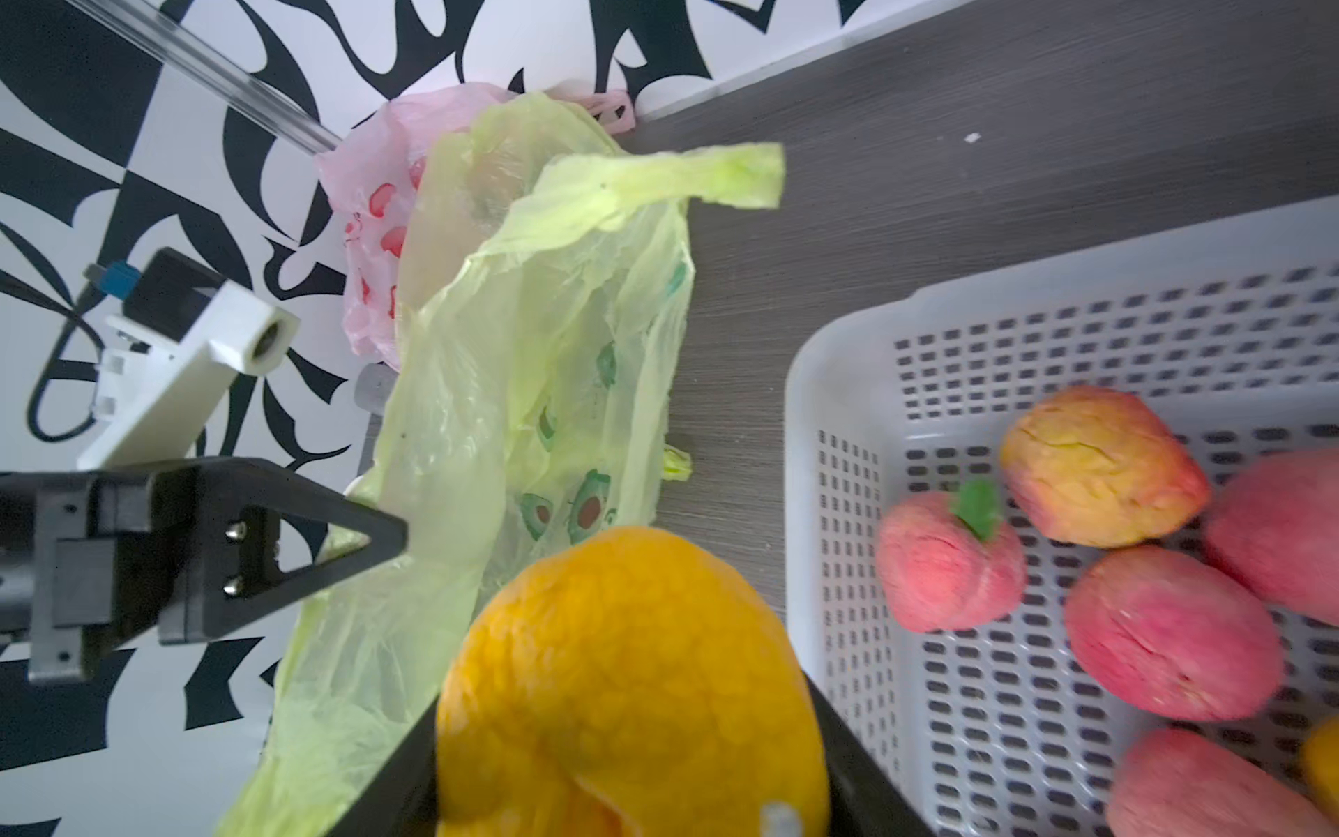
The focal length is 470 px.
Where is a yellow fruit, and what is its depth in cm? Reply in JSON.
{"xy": [625, 710], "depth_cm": 6.1}
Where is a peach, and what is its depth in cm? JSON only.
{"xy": [1104, 478], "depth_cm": 20.1}
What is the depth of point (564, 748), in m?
0.06
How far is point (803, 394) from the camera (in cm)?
24.1
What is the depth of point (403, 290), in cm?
53.6
